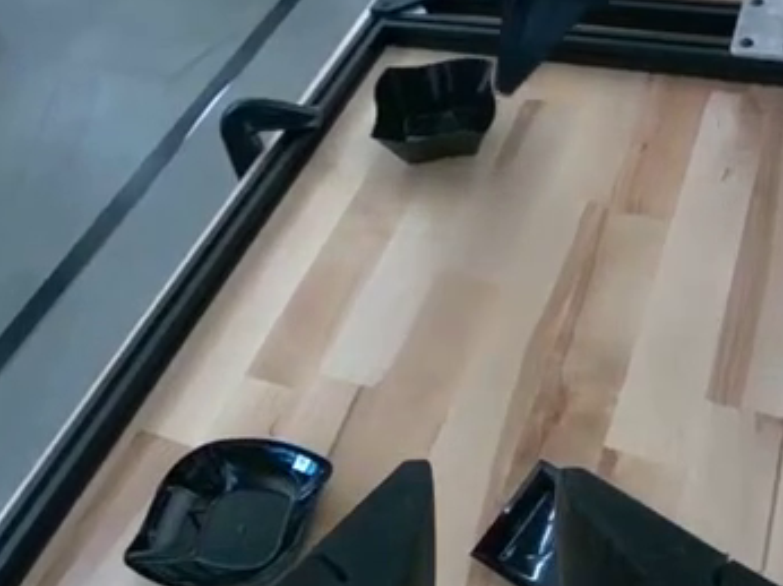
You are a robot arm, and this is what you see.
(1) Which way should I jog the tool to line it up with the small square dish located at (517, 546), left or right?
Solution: I'm going with right.
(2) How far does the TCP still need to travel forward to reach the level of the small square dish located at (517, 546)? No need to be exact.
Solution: 8 inches from the fingertips.
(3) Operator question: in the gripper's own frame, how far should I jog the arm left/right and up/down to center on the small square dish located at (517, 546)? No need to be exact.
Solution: Move the gripper 1 inch to the right and 6 inches down.
